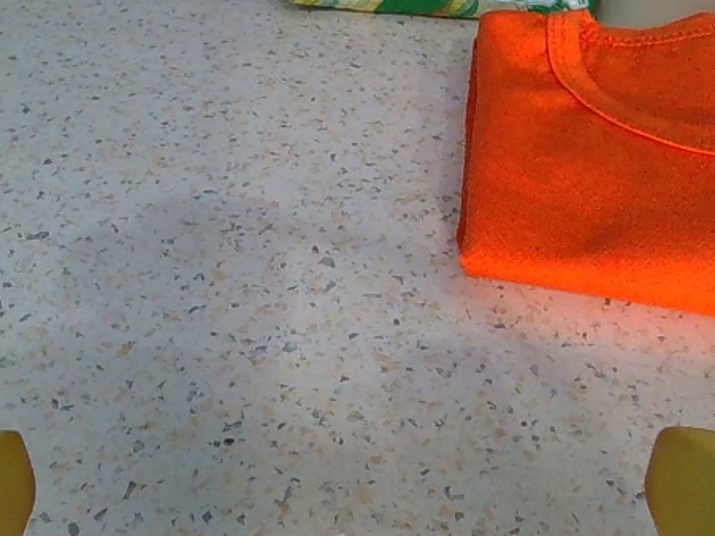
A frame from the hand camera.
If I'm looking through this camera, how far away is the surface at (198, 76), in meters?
About 0.272 meters
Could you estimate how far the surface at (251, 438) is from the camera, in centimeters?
About 17.3 centimeters
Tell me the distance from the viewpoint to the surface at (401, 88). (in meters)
About 0.276 meters
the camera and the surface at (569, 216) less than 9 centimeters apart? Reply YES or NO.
NO
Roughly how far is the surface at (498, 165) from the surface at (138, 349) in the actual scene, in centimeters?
About 13.3 centimeters
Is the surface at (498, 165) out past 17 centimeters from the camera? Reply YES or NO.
YES
